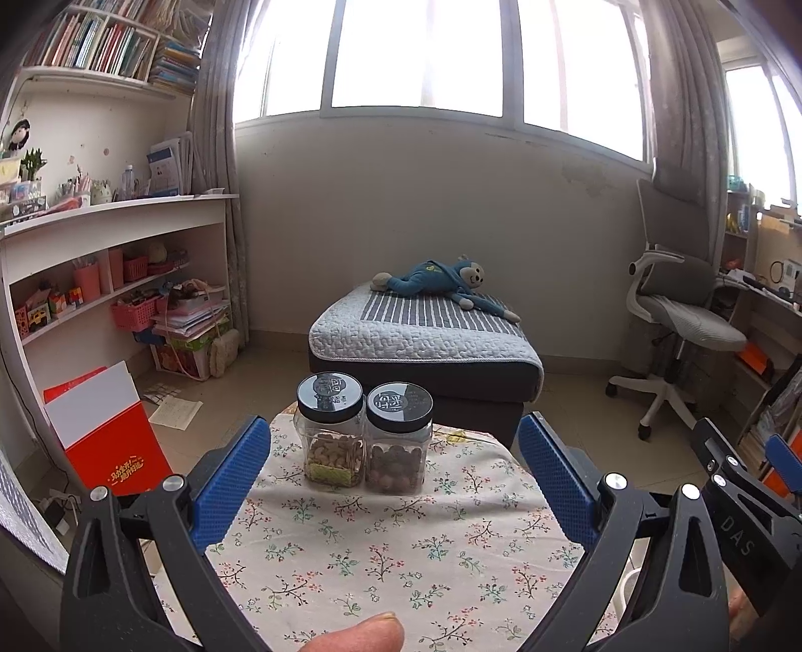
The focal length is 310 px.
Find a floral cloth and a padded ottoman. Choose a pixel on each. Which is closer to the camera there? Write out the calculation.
Floral cloth: at (471, 557), depth ≈ 32.7 cm
Padded ottoman: at (474, 360), depth ≈ 66.2 cm
Depths: 32.7 < 66.2
Closer: floral cloth
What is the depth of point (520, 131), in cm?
97.8
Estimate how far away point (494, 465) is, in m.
0.49
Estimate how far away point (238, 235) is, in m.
1.18
